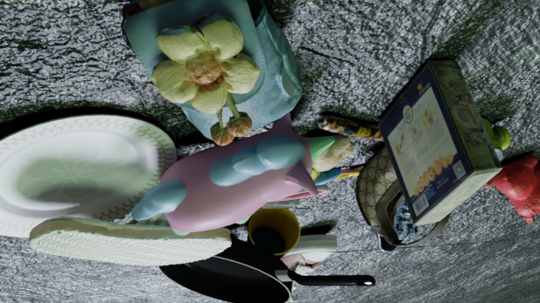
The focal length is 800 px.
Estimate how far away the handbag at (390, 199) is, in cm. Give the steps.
Opposite edges: (362, 166), (430, 240)
True size across the view ≈ 13.3 cm
Apparent size = √((430 − 362)² + (240 − 166)²) = 100 px
Distance = focal length × true size / apparent size = 800 × 13.3 / 100 = 106.4 cm
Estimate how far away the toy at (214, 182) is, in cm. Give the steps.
Opposite edges: (131, 215), (311, 152)
True size across the view ≈ 21.6 cm
Apparent size = √((311 − 131)² + (215 − 152)²) = 191 px
Distance = focal length × true size / apparent size = 800 × 21.6 / 191 = 90.5 cm
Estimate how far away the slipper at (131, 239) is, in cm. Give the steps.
Opposite edges: (30, 232), (228, 248)
True size across the view ≈ 24.7 cm
Apparent size = √((228 − 30)² + (248 − 232)²) = 199 px
Distance = focal length × true size / apparent size = 800 × 24.7 / 199 = 99.3 cm
